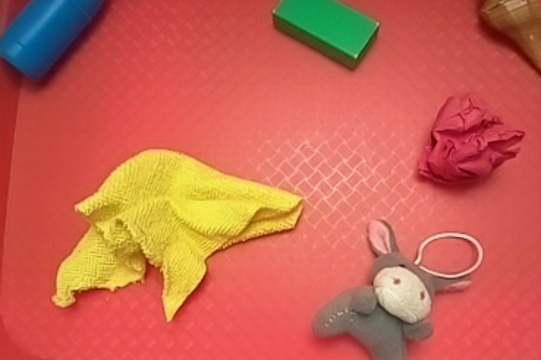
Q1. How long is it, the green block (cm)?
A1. 6.4 centimetres

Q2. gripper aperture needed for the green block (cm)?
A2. 3.3 centimetres

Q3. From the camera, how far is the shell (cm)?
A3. 28.3 centimetres

